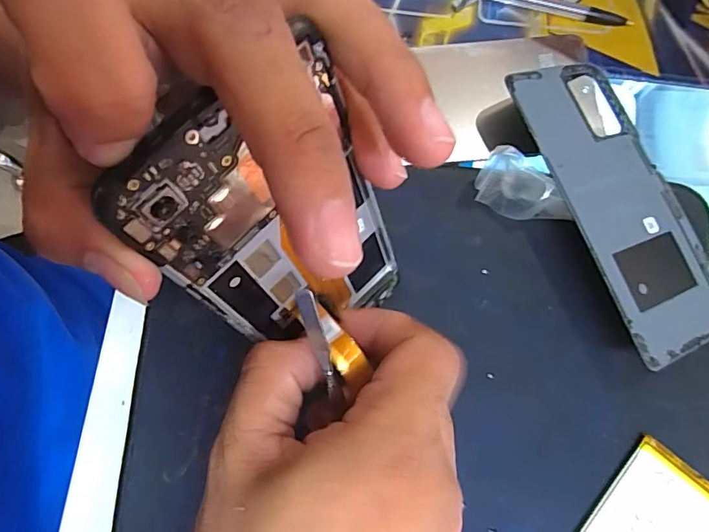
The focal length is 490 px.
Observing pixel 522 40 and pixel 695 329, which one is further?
pixel 522 40

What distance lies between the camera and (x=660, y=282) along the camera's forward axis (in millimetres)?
252

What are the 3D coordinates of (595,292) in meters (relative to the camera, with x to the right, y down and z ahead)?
(0.125, 0.014, 0.264)

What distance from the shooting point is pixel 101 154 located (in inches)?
4.03

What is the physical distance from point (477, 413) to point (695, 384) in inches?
4.39

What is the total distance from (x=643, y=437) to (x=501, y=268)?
4.14 inches

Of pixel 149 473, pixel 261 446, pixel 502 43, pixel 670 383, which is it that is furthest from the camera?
pixel 502 43

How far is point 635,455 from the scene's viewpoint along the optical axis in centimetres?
24.4

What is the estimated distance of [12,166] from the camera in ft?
4.097

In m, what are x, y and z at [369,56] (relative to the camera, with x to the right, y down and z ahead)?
(0.003, -0.049, 0.115)

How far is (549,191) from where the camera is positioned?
0.810ft

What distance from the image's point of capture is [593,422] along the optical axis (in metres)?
0.248

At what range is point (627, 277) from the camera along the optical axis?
24.5 cm

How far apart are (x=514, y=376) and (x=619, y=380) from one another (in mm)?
52

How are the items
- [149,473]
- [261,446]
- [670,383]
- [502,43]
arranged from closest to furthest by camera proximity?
[261,446], [149,473], [670,383], [502,43]

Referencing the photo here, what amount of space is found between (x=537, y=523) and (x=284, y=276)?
0.566ft

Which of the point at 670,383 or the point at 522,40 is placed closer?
the point at 670,383

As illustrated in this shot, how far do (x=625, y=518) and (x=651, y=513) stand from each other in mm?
12

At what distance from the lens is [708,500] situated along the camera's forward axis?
24.0 cm

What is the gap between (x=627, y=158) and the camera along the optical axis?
10.69 inches

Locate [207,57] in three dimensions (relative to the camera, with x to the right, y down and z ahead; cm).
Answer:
(-3.0, -4.3, 9.8)

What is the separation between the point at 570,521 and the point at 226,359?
0.182m

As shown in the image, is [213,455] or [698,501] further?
[698,501]
